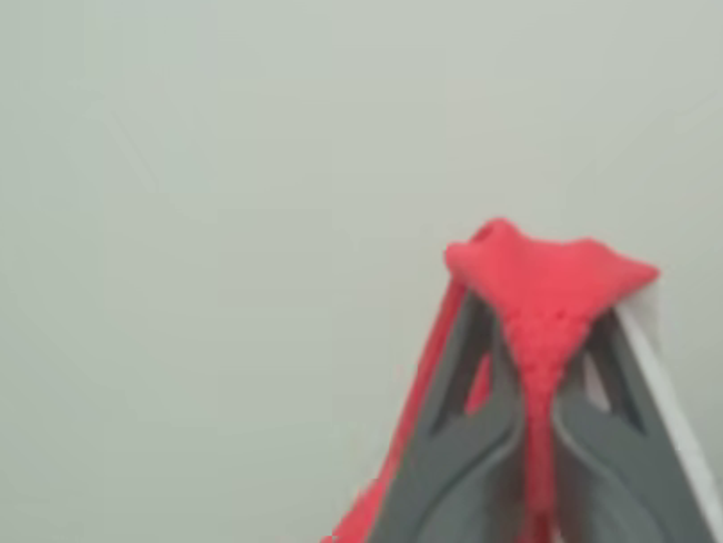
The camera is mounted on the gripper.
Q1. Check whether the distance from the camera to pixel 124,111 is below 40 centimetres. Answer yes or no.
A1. no

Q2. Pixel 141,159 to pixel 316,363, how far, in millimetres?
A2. Looks like 183 millimetres.

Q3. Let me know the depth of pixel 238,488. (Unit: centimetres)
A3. About 72.0 centimetres from the camera.

